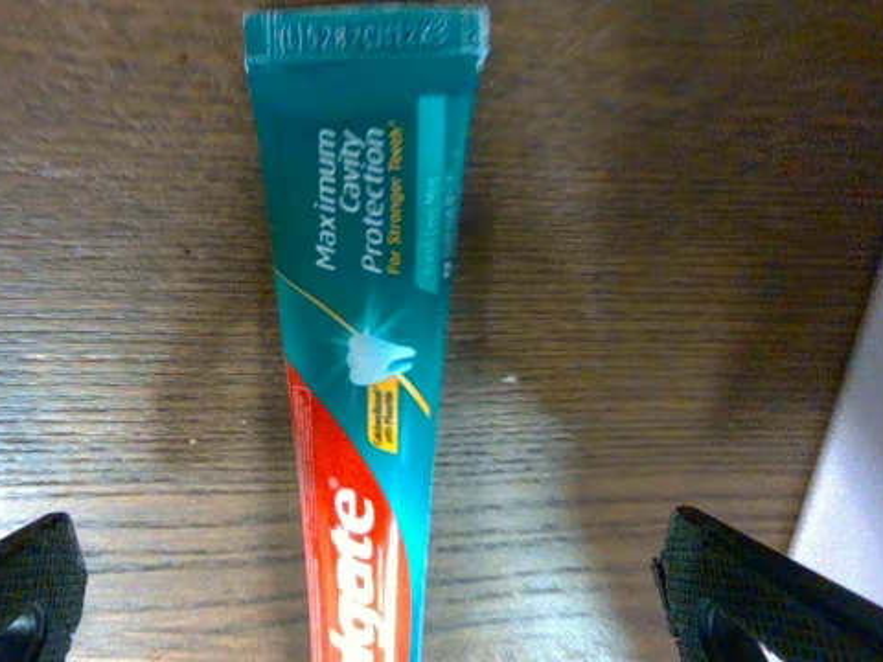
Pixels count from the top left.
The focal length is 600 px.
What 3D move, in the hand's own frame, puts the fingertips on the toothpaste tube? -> About 1 mm left, 69 mm up and 15 mm forward.
